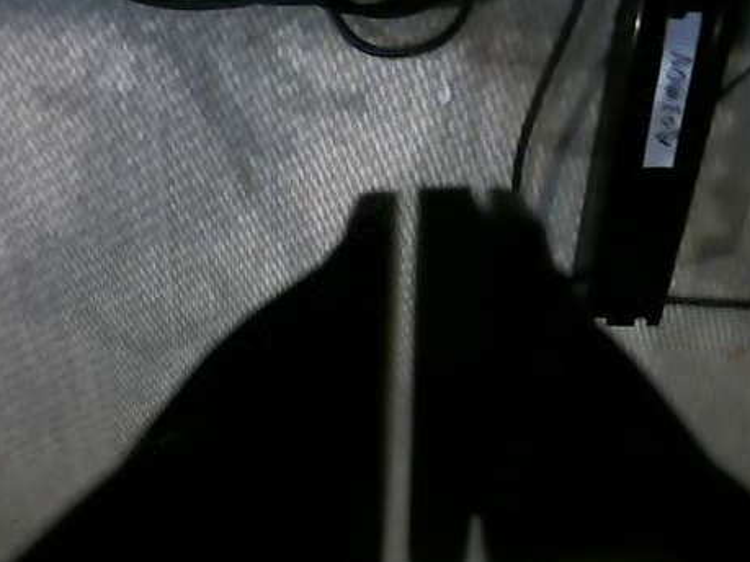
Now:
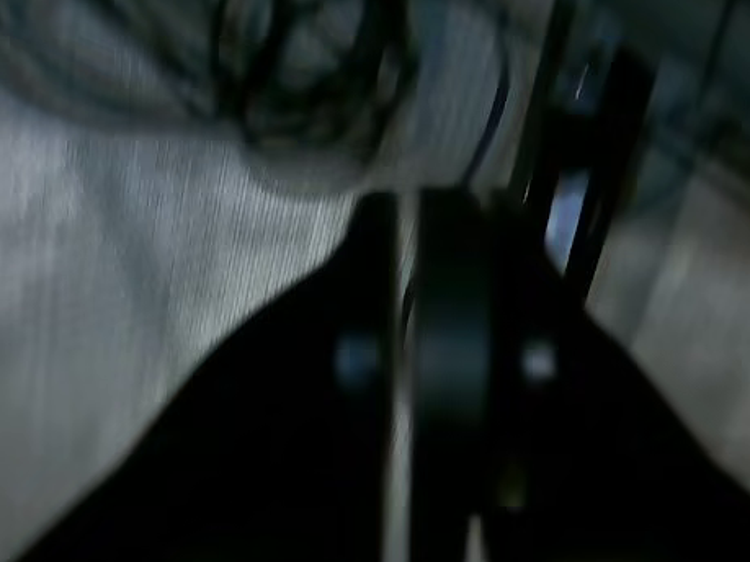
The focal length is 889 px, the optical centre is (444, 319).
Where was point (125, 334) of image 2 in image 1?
[241, 216]
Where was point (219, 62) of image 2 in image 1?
out of view
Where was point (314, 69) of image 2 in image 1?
out of view
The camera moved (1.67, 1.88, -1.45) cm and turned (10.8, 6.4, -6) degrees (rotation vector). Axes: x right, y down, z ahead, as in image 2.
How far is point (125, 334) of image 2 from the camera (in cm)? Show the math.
Match in image 1: (241, 216)
Lens distortion: small
With the camera's turn undone = (241, 216) rotated by (-10.8, -6.4, 6) degrees = (138, 357)
Parallax in y = 357 - 334 = 23 px
Pixels from centre = 357 - 319 = 38 px
Depth = (focal length * move down - pixels from centre * move ahead) / parallax = (889 * 1.88 - 38 * (-1.45)) / 23 = (1671.32 - (-55.1)) / 23 = 1726.42 / 23 = 75.1 cm
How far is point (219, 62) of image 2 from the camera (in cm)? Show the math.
Match in image 1: out of view, so can't triangulate
Estimated depth: about 64.4 cm
